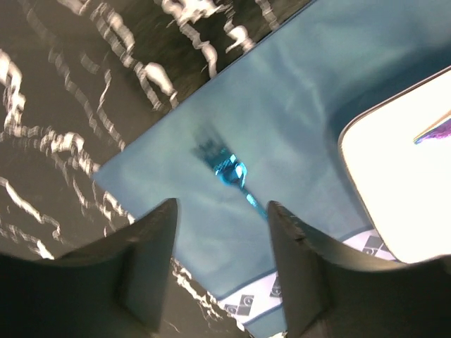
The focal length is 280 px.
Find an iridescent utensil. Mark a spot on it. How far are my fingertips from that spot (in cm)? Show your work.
Where the fingertips would meet: pixel (222, 207), depth ~ 14.9 cm
Iridescent utensil: pixel (212, 151), depth ~ 23.8 cm
Ahead = object depth - fingertip depth = 23.8 - 14.9 = 8.9 cm
Right of the fingertips ~ -1.0 cm
Down from the fingertips ~ -3.7 cm
Straight-line distance = sqrt(ahead**2 + right**2 + down**2) = sqrt(8.9**2 + (-1.0)**2 + (-3.7)**2) = 9.7 cm
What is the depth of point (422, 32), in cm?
19.0
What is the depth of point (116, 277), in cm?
6.9
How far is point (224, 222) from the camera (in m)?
0.271
